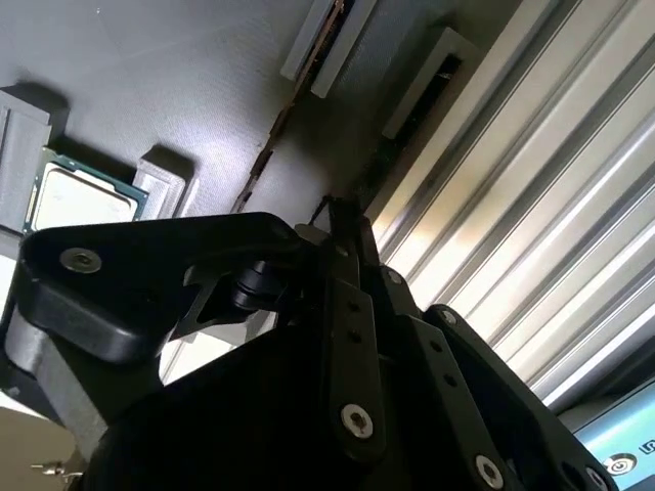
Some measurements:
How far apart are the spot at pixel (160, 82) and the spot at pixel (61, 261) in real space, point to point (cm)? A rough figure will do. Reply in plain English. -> Straight-line distance, the spot at pixel (160, 82) to the spot at pixel (61, 261): 9 cm.
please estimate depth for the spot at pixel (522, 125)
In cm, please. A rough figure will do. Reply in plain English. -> The picture puts the spot at pixel (522, 125) at a depth of 16 cm.
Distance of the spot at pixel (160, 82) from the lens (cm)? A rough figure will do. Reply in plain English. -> Seen from the camera, the spot at pixel (160, 82) lies at a depth of 14 cm.
